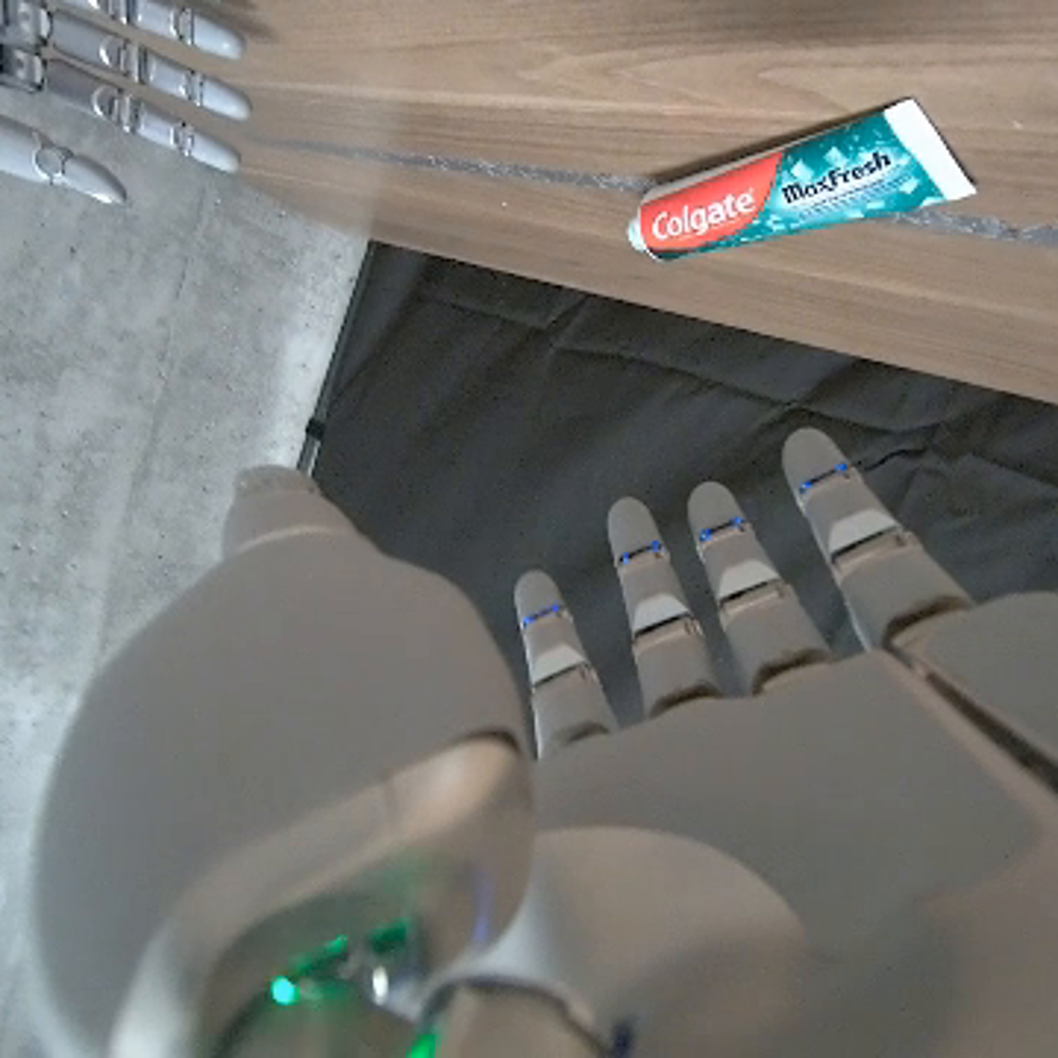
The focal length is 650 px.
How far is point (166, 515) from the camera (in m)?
0.901
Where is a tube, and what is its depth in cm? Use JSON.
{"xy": [809, 180], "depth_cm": 28.5}
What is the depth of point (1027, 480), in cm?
50.8
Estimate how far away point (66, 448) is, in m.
0.795
